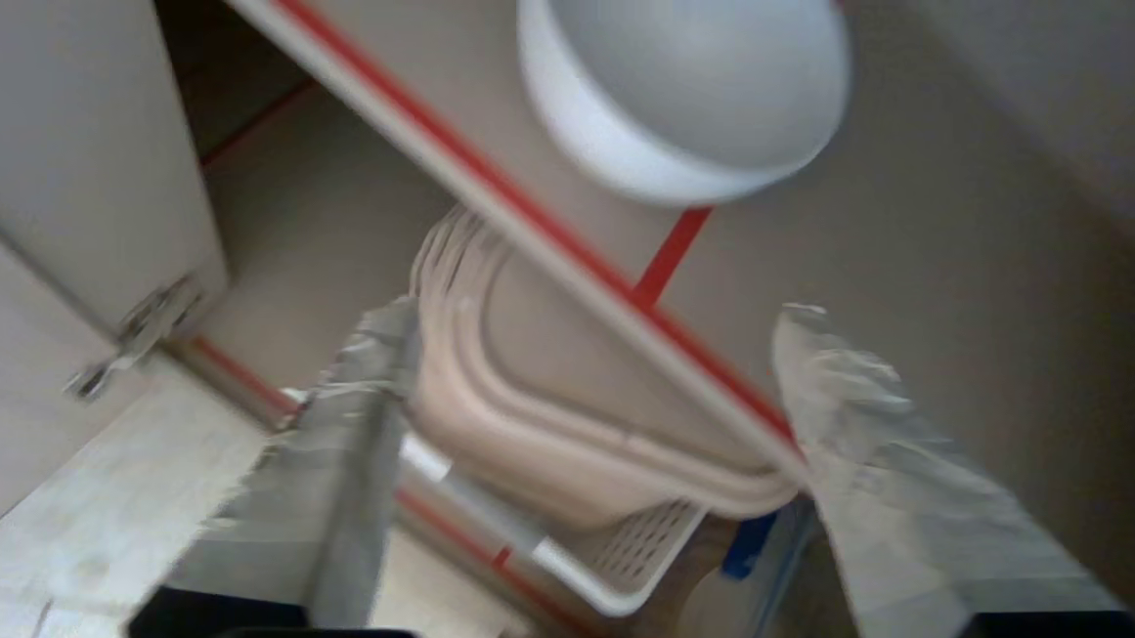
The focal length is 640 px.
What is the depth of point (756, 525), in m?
0.502
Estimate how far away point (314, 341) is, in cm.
59.4
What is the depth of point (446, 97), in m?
0.227
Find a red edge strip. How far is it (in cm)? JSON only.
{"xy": [567, 245], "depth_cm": 23.6}
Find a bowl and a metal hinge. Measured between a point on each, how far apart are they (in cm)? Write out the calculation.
Bowl: at (688, 89), depth ~ 23.9 cm
Metal hinge: at (158, 314), depth ~ 46.3 cm
Difference across the image ~ 34.5 cm
Depth difference = 46.3 - 23.9 = 22.4 cm
Straight-line distance = sqrt(difference across the image**2 + depth difference**2) = sqrt(34.5**2 + 22.4**2) = 41.1 cm
